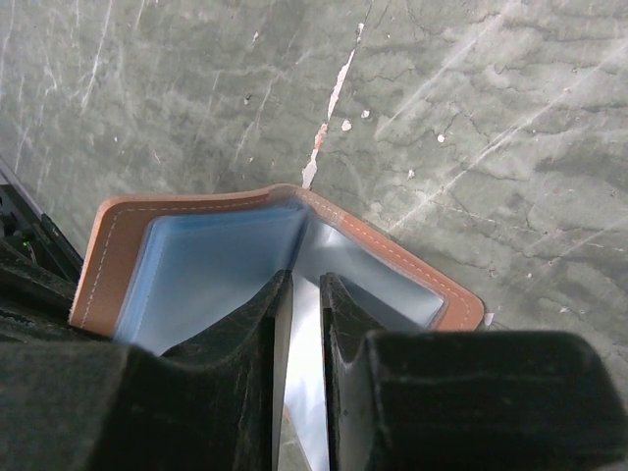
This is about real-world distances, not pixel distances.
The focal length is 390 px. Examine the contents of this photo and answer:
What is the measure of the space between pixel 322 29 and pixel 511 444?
0.143 meters

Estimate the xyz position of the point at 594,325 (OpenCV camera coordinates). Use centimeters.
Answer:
(7.4, 2.5, 10.4)

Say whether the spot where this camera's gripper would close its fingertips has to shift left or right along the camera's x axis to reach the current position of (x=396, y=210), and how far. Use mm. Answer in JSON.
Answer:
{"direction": "right", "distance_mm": 29}

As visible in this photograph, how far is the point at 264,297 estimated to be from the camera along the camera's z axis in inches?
4.51

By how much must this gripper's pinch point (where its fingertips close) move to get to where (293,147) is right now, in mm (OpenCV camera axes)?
(-8, -51, 7)

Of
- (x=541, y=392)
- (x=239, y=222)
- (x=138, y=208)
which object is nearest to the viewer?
(x=541, y=392)

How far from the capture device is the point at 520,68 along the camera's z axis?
0.341 ft

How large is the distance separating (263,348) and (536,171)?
3.40 inches

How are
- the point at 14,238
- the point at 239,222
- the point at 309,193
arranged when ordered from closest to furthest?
the point at 239,222, the point at 309,193, the point at 14,238

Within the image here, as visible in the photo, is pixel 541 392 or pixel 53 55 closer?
pixel 541 392

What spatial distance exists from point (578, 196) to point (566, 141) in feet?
0.049

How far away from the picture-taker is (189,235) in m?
0.112

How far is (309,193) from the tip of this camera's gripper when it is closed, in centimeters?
3.3

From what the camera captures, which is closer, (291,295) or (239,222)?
(239,222)

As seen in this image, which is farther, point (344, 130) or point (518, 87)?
point (344, 130)

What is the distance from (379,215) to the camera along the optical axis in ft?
0.453

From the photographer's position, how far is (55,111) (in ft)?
0.958

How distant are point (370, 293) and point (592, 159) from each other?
0.079 m

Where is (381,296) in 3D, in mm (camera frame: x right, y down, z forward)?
(22, 23, 139)

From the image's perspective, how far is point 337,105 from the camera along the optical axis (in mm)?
141

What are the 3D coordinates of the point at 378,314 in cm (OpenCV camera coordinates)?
(2.1, 3.0, 14.1)

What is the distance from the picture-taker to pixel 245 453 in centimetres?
7.1

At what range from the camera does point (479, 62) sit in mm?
110

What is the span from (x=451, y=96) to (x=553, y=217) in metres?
0.046

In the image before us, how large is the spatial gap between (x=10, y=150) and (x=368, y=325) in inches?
17.15

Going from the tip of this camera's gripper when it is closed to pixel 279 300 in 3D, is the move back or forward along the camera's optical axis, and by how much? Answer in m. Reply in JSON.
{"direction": "back", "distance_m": 0.037}

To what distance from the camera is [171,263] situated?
0.112 m
